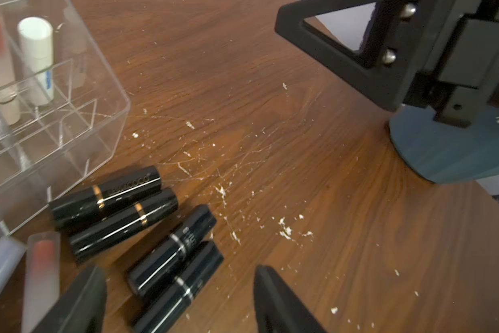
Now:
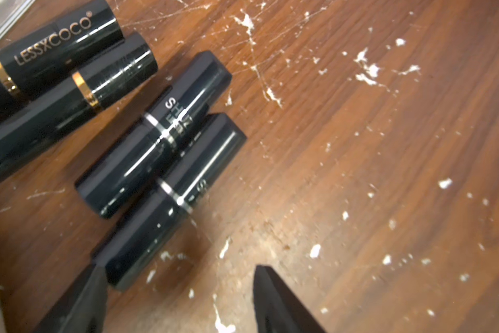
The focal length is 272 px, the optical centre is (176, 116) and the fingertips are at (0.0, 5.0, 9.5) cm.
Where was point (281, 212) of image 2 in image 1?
[241, 317]
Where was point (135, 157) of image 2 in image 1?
[163, 259]
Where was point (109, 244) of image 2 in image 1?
[142, 318]
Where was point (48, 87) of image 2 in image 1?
[118, 210]
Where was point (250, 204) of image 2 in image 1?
[222, 307]
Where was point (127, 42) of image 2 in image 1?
[164, 191]
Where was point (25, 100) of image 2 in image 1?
[103, 216]
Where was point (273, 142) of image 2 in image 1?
[235, 266]
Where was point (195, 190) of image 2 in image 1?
[196, 286]
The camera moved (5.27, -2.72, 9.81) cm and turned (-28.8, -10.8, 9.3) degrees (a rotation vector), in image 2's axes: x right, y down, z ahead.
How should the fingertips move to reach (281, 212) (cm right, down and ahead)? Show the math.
Same point in image 1: (241, 317)
Lens distortion: small, but non-square pixels can throw off triangulation
Depth by eye ≈ 13.0 cm
Right of the camera ≈ 5.1 cm
Down from the camera ≈ 4.3 cm
Offset = (right, down, depth) - fingertips = (5.1, 4.3, 13.0) - (0.0, 5.0, 9.5) = (5.1, -0.7, 3.5) cm
Between the fingers? no
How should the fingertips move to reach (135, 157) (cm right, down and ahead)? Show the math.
Same point in image 1: (163, 259)
Lens distortion: small
Corrected for the turn = (163, 259) rotated by (28.8, 10.8, -9.3) degrees = (224, 108)
Shift in x = 224 - 135 = 89 px
Pixels from centre = 224 - 176 = 48 px
Depth = (focal length × move right - pixels from centre × move ahead) / shift = (272 × 5.27 - 48 × 9.81) / 89 = (1433.44 - 470.88) / 89 = 962.56 / 89 = 10.8 cm
Right of the camera = (x - centre x) × depth / focal length = (135 - 176) × 10.8 / 272 = -1.6 cm
Down from the camera = (y - centre y) × depth / focal length = (157 - 116) × 10.8 / 272 = 1.6 cm
Offset = (right, down, depth) - fingertips = (-1.6, 1.6, 10.8) - (0.0, 5.0, 9.5) = (-1.6, -3.4, 1.3) cm
Between the fingers? no
